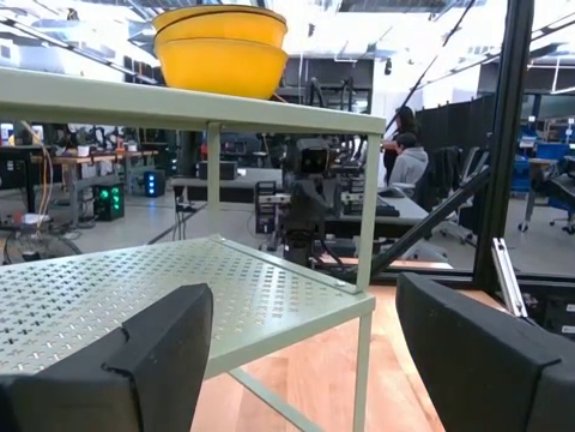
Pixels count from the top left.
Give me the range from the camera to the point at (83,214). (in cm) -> I'd say 374.9 centimeters.
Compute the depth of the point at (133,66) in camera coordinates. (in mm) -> Depth: 4312 millimeters.
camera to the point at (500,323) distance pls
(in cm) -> I'd say 7.5 centimeters.
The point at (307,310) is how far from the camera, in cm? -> Estimated at 27.8 centimeters.
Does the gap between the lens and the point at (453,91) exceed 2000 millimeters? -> yes
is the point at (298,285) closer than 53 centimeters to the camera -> yes
